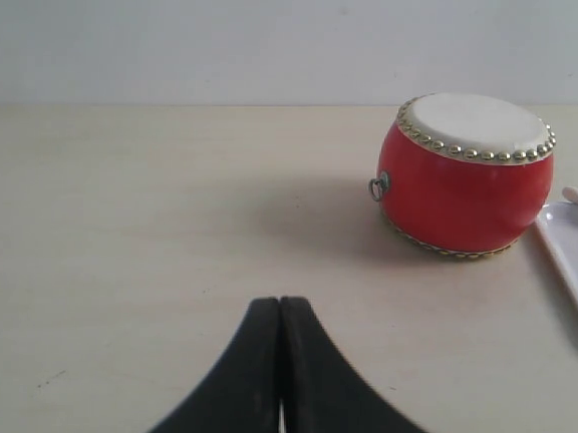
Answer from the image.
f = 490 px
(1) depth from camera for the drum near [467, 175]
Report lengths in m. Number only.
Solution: 0.352
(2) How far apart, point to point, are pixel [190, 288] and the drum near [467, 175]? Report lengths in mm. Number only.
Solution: 214
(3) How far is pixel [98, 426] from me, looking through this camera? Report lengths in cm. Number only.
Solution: 27.3
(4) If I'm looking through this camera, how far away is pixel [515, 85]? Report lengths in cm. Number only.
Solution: 69.6
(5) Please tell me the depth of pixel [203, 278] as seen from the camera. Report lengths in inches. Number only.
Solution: 14.7
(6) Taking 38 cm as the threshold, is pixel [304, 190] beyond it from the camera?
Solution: Yes.
